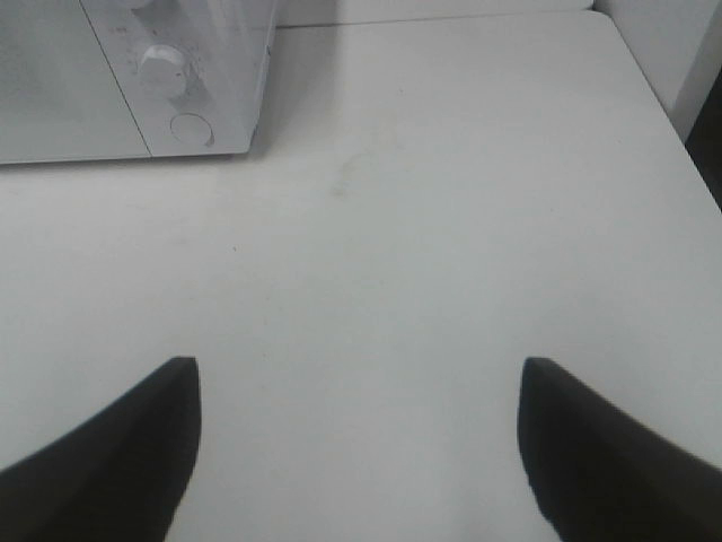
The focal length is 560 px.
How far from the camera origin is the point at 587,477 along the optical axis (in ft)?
0.303

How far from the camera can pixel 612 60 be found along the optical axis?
0.610m

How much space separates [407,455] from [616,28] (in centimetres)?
55.2

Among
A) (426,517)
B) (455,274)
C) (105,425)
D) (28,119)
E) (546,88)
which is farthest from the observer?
(546,88)

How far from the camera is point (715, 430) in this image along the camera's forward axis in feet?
1.133

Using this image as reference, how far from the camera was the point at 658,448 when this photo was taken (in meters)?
0.085

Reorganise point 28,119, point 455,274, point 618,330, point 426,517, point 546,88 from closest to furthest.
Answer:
point 426,517 < point 618,330 < point 455,274 < point 28,119 < point 546,88

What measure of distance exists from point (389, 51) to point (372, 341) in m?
0.381

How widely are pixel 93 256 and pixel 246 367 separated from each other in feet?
0.588

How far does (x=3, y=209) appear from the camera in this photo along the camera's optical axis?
0.516 meters

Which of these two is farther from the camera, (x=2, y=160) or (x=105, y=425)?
(x=2, y=160)

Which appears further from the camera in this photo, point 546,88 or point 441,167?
point 546,88

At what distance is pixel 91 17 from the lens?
0.421m

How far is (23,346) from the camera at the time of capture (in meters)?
0.420

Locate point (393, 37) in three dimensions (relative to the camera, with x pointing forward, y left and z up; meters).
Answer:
(0.664, -0.037, 0.248)

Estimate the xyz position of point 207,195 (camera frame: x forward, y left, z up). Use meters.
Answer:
(0.511, 0.140, 0.048)

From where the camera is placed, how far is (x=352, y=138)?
21.70 inches

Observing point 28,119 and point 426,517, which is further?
point 28,119

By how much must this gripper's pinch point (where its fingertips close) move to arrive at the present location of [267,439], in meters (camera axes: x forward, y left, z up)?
(0.241, 0.060, -0.090)

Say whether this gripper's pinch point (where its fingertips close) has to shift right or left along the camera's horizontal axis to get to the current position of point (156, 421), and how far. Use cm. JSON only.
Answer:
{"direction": "left", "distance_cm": 3.4}

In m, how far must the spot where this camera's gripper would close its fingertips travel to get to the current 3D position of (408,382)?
0.267

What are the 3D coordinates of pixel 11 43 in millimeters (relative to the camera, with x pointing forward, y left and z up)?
(439, 270, 159)

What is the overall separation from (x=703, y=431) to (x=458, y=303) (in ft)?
0.555

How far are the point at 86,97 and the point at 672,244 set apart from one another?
0.490 metres

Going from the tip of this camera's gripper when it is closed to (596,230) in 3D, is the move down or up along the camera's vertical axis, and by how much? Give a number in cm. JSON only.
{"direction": "up", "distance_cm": 4.6}

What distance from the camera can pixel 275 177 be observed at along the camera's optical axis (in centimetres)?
52.1

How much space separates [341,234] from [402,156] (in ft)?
0.363
